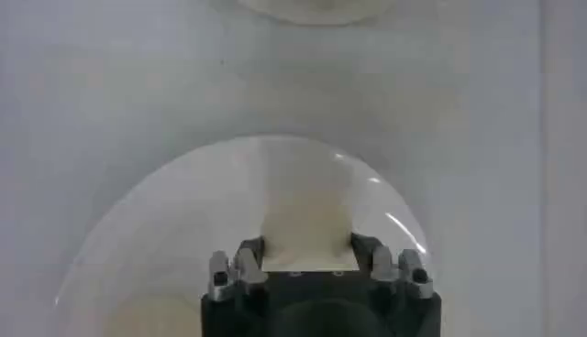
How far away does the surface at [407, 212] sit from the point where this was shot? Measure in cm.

26.3 cm

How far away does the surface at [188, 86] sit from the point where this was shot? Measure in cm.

24.7 cm

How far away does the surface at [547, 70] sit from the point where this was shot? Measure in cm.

34.5 cm

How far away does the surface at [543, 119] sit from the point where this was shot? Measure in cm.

34.3 cm

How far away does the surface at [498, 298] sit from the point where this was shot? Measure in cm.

32.3 cm

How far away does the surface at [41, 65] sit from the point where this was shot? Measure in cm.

22.1 cm

